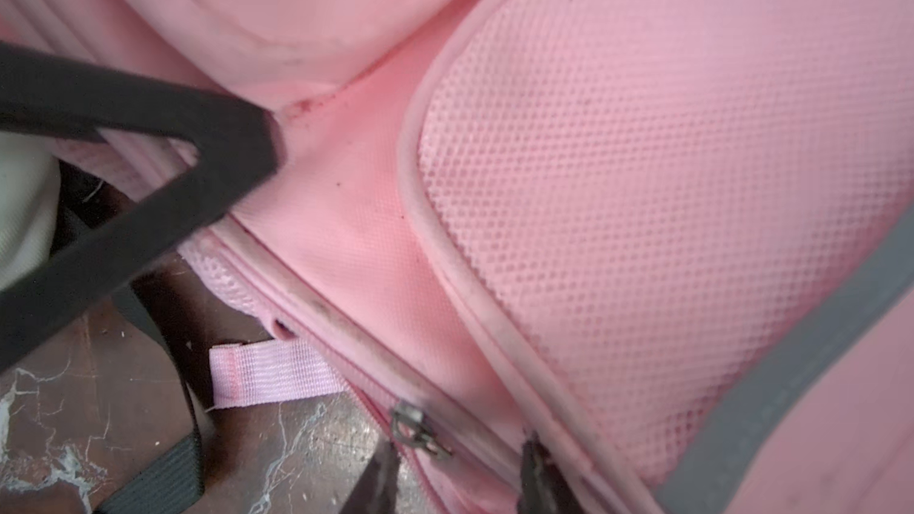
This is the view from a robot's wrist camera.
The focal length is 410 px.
> If the frame stays fixed, which way must the picture move to put the smooth grey reflective strip at column 905, row 258 in the centre, left or right?
left
> Does the left side of the frame lie nearer to the smooth grey reflective strip at column 905, row 258 than the right side does?
no
> If some code reports x(the metal zipper slider at column 412, row 431) > x(the short pink webbing strap at column 271, row 371) for this photo, which way across the image, left or right, does its x-axis run?
right
> Suppose the metal zipper slider at column 412, row 431 is moved to where the short pink webbing strap at column 271, row 371 now sits. Which way does it go in the image, right or left?
left
> Imagine wiping the image blank with a sideways stroke beginning at the right border. Does the pink backpack at column 650, row 212 vanish ahead of the centre point?
yes
